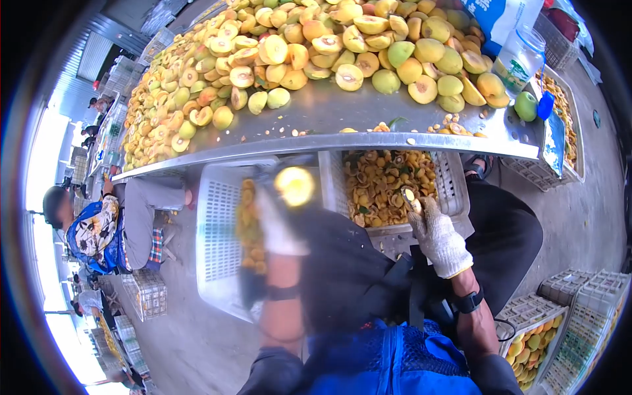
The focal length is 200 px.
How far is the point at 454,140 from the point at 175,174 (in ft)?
4.612

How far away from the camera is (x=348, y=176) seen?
0.711 metres

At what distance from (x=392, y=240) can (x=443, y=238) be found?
0.420 metres

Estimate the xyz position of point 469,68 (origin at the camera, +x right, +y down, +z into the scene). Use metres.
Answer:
(0.280, -0.273, 0.274)

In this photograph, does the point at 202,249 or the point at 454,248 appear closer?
the point at 454,248

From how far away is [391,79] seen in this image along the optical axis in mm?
341

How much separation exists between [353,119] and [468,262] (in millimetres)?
338

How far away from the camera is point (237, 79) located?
382mm

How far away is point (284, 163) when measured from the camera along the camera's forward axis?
0.888 ft

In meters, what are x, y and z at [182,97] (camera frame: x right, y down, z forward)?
(-0.440, -0.305, 0.408)

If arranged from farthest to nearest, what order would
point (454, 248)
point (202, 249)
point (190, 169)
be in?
point (190, 169)
point (202, 249)
point (454, 248)

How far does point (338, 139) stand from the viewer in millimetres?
321

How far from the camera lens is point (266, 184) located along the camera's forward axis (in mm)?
240

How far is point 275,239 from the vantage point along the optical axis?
25.8cm

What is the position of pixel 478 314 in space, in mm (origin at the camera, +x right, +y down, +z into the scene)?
(250, 193, 238)

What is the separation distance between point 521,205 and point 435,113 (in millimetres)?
274

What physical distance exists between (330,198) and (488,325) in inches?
18.19

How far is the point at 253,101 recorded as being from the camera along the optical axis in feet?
1.324

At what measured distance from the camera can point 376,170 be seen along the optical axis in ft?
2.263

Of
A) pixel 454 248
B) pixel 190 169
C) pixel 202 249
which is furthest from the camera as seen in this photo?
pixel 190 169

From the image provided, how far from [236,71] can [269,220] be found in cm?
38.7

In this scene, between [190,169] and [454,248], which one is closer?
[454,248]
